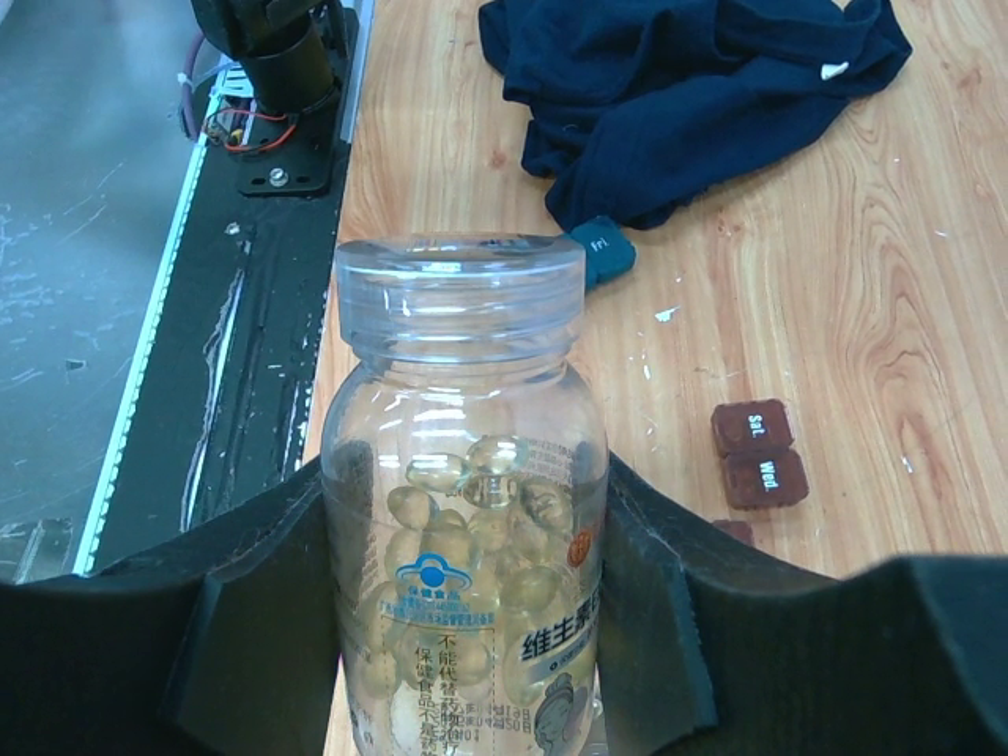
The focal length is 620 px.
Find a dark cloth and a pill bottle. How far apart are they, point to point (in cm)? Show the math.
Dark cloth: pixel (659, 101), depth: about 38.4 cm
Pill bottle: pixel (466, 455), depth: about 8.6 cm
Difference in the image plane: about 21.1 cm
Depth difference = 38.4 - 8.6 = 29.8 cm
Total distance = sqrt(difference in the image plane^2 + depth difference^2) = sqrt(21.1^2 + 29.8^2) = 36.5 cm
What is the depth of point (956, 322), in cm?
37.3
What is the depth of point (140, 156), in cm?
48.5
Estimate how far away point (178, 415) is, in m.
0.39
